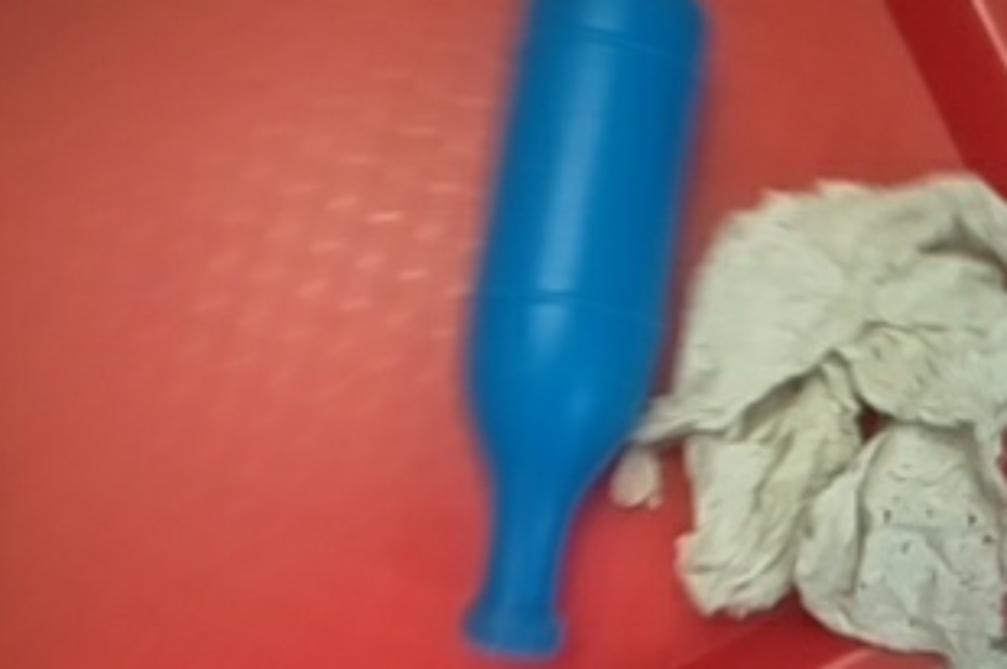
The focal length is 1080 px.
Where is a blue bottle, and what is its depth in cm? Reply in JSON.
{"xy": [566, 277], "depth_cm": 16.4}
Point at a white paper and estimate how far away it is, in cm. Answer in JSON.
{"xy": [865, 417], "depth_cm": 17.2}
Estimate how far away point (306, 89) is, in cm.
19.1
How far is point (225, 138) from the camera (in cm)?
19.1
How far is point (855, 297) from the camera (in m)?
0.170
